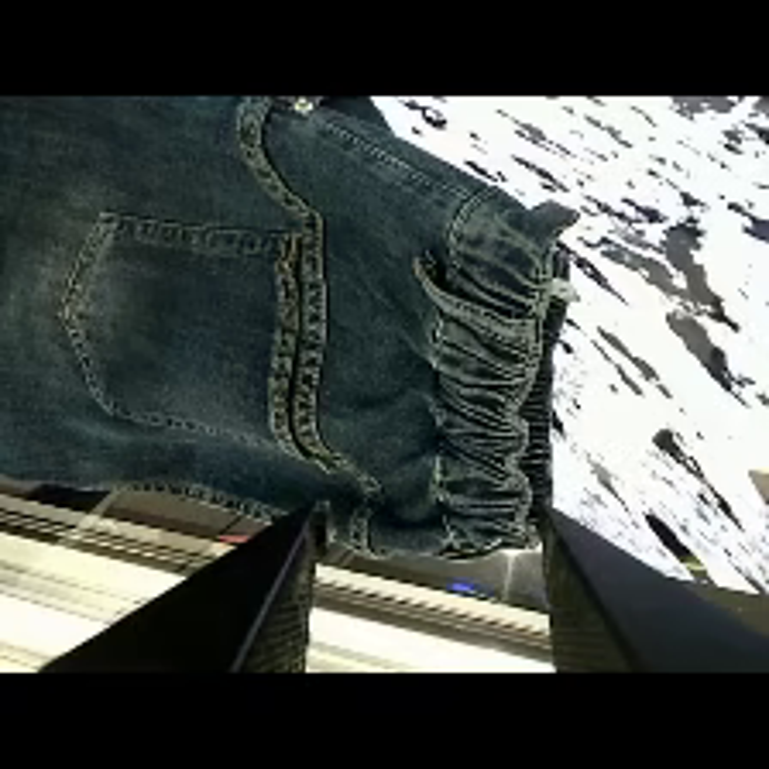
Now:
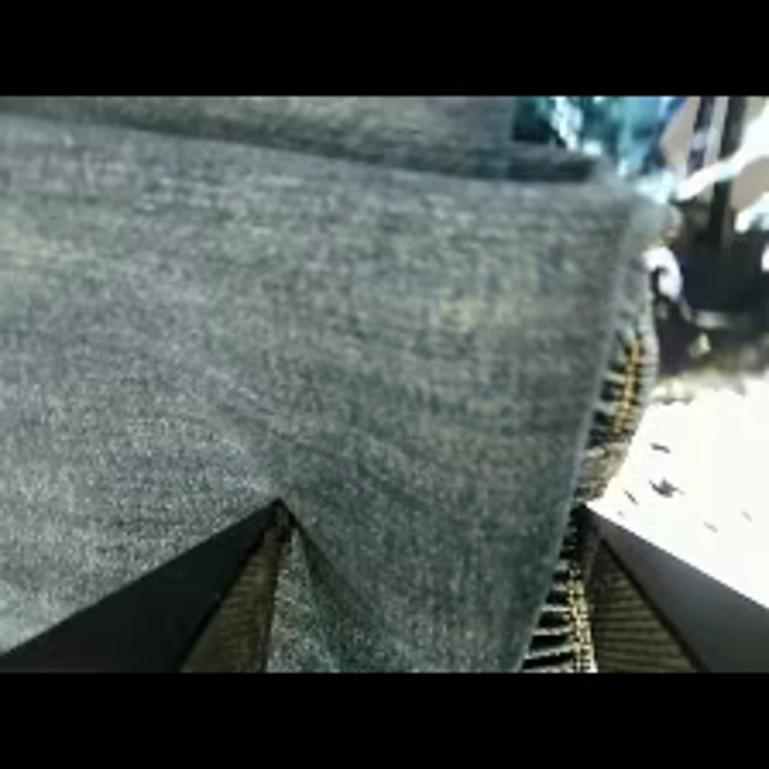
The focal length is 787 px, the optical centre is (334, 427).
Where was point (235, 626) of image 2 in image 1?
on the gripper
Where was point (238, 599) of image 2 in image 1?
on the gripper
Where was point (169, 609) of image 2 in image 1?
on the gripper
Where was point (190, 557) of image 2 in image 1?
on the gripper
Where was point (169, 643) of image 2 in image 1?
on the gripper
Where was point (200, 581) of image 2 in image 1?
on the gripper
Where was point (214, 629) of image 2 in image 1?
on the gripper
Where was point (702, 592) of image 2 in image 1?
on the gripper
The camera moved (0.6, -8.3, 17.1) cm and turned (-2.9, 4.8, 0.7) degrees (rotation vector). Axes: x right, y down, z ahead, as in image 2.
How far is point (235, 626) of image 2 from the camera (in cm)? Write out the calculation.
In image 1: it moves with the camera, so can't triangulate
Depth by eye ~ 13.3 cm
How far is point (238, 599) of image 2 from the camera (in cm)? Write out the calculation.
In image 1: it moves with the camera, so can't triangulate
Depth by eye ~ 13.2 cm
